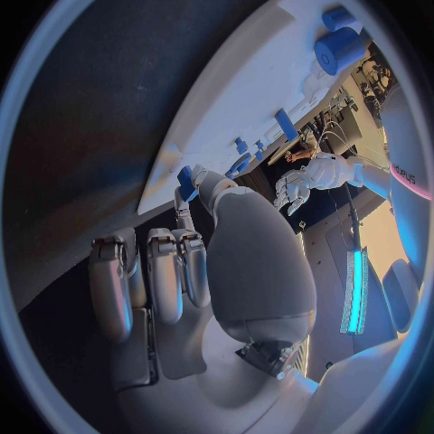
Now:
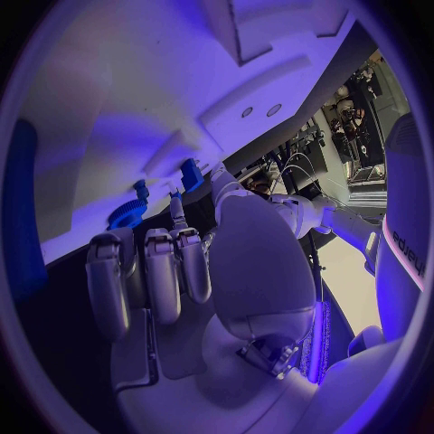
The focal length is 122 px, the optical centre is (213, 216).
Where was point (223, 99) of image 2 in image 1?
[296, 106]
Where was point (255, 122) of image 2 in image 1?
[304, 110]
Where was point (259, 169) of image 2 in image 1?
[296, 141]
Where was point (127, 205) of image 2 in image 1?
[245, 155]
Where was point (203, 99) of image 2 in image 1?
[291, 107]
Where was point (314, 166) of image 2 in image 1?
[348, 132]
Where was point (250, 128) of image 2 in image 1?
[301, 113]
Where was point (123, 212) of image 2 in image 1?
[243, 159]
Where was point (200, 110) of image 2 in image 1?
[289, 110]
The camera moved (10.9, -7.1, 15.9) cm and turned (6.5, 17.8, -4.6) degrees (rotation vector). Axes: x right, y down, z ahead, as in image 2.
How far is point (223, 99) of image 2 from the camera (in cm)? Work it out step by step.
Same point in image 1: (296, 106)
Lens distortion: too large to triangulate
Estimated depth ≈ 8.0 cm
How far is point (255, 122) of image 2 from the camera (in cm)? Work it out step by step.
Same point in image 1: (304, 110)
Lens distortion: too large to triangulate
Estimated depth ≈ 13.1 cm
